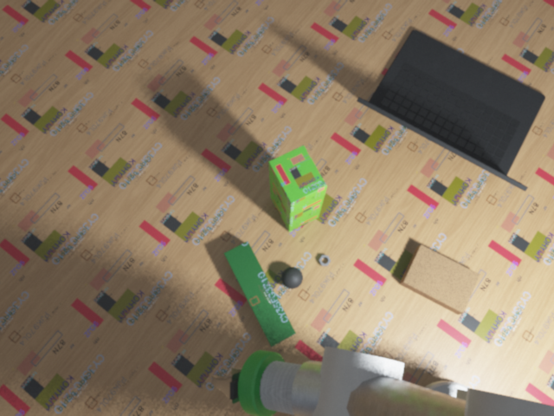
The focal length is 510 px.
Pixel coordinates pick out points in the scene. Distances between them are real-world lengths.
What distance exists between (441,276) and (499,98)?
40.1cm

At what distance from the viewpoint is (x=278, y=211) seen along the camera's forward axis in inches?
38.18

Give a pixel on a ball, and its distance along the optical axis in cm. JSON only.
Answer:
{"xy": [292, 277], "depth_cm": 90.2}

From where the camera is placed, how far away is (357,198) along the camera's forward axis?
3.227 feet

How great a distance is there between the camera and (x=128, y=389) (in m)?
0.889

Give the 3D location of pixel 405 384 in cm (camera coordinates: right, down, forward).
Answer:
(13.7, 18.8, 53.5)

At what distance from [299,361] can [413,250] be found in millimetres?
297

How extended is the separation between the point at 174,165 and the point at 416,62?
0.545 meters

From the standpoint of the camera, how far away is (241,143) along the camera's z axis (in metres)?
1.017

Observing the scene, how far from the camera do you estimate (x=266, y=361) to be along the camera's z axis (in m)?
0.670

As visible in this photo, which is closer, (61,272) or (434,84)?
(61,272)

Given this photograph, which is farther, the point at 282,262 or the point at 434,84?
the point at 434,84

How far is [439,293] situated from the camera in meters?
0.901

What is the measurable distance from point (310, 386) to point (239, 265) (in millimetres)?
341

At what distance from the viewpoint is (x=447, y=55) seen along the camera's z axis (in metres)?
1.057

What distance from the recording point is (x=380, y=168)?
1.001 metres

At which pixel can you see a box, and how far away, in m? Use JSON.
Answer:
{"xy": [296, 187], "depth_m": 0.788}

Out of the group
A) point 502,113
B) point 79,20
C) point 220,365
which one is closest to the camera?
point 220,365

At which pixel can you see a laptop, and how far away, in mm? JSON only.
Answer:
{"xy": [458, 104], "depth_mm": 1025}

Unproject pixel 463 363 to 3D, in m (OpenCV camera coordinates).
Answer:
(0.334, 0.278, 0.897)
